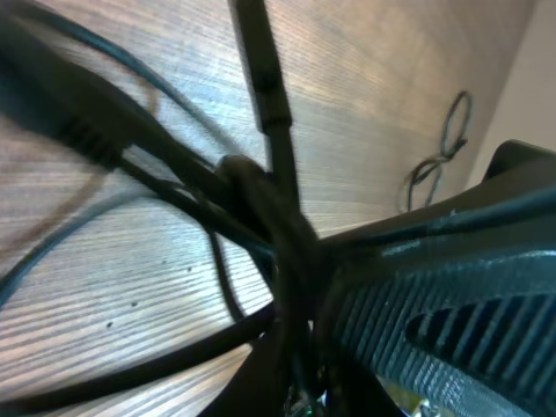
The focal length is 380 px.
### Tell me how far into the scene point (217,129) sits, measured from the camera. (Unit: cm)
23.2

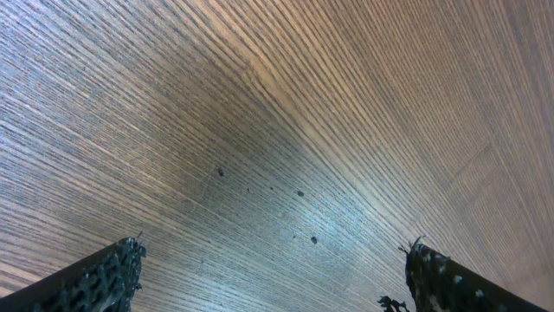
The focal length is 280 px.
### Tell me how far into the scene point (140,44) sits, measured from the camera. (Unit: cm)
10.4

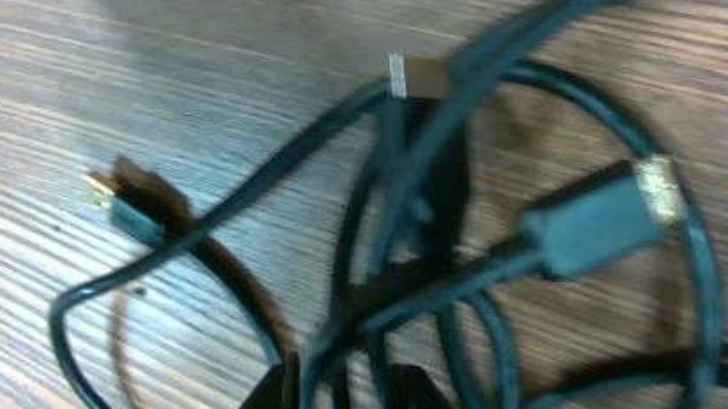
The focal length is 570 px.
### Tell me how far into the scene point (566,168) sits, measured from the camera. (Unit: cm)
13.3

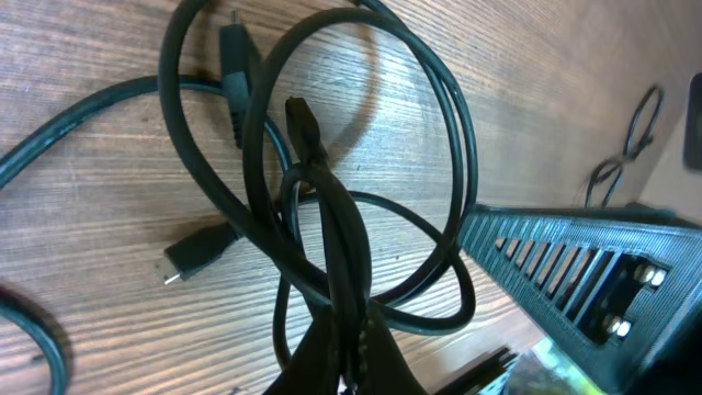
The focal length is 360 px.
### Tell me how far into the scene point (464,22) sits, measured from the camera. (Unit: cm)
21.6

